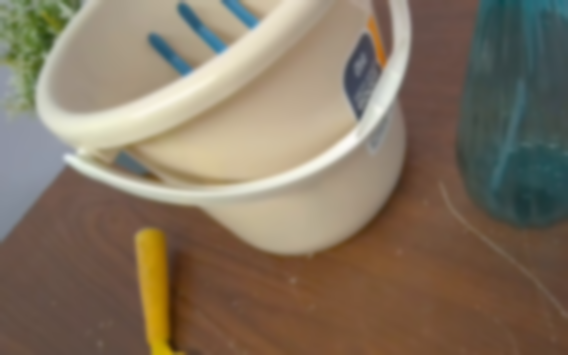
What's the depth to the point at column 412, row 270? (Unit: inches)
11.4 inches.
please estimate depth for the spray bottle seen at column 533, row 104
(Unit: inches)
7.9 inches.
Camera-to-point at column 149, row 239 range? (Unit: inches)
16.0 inches.
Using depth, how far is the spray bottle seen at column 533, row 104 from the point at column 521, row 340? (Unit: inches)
5.2 inches.
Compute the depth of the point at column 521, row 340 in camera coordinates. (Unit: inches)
8.9 inches.
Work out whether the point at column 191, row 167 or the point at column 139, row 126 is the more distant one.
The point at column 191, row 167.
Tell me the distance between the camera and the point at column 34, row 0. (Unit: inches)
16.4 inches.
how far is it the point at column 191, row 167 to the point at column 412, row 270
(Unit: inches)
6.6 inches.
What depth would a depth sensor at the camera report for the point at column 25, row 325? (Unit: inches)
18.7 inches.
